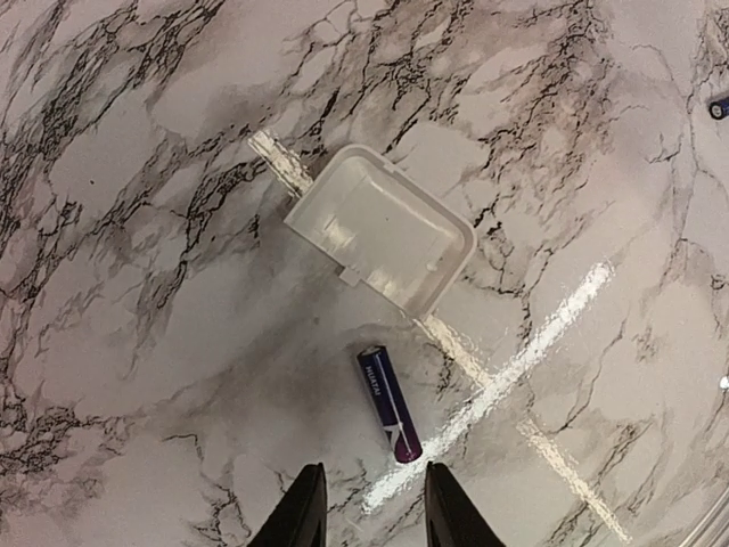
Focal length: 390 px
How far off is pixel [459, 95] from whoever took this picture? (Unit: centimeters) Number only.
13.1
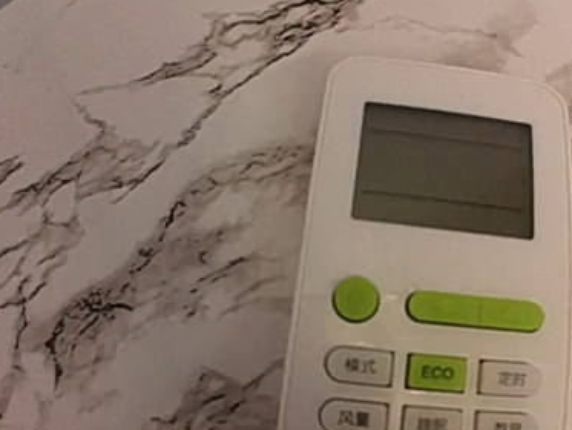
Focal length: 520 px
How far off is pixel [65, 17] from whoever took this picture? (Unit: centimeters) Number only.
14.8
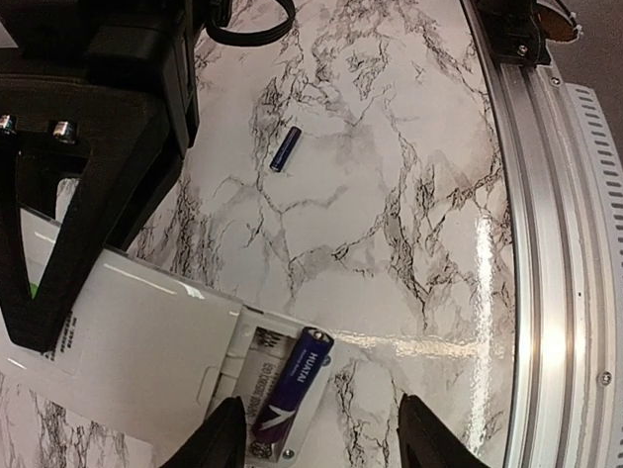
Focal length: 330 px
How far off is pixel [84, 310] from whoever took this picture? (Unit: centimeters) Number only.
8.0
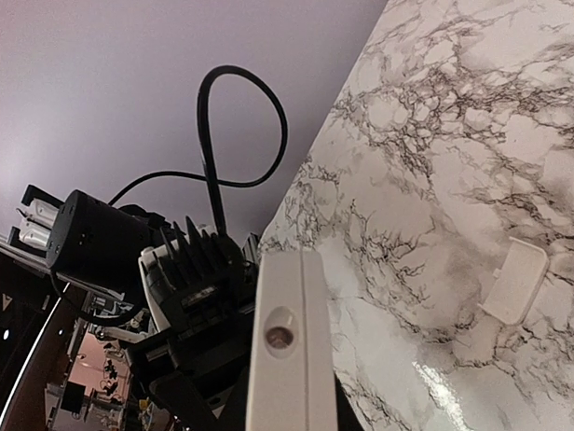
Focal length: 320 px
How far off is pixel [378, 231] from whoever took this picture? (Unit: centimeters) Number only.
35.3
